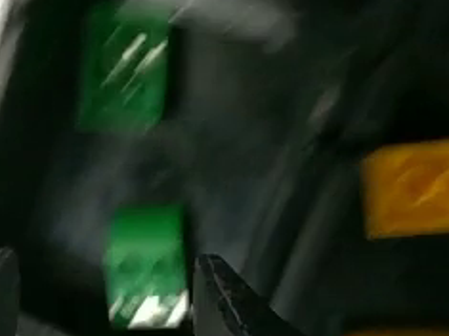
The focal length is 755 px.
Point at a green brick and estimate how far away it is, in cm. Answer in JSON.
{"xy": [125, 67], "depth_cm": 30.5}
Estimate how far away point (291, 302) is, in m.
0.246
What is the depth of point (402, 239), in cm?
30.5
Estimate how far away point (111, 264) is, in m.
0.324
